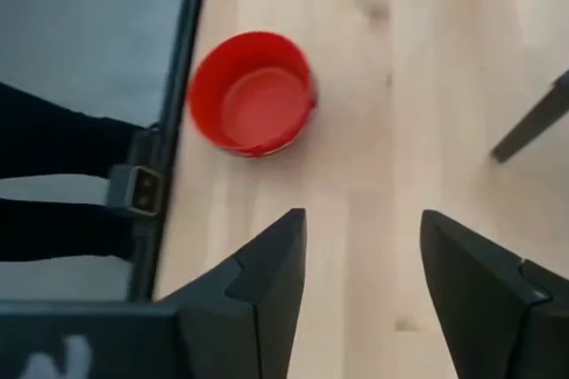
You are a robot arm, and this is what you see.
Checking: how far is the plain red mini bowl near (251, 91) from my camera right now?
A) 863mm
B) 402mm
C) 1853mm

B

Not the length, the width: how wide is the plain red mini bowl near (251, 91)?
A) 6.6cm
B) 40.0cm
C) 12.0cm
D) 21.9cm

C

